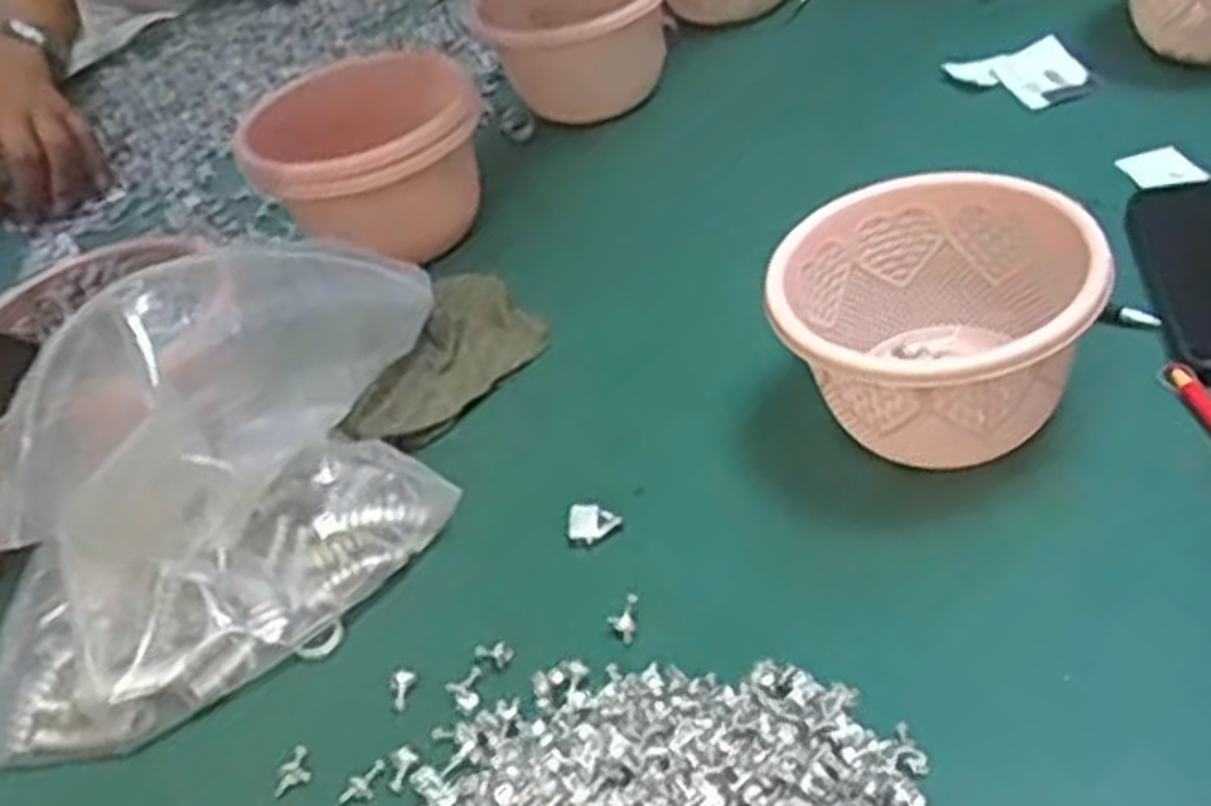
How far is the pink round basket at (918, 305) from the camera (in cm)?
54.9
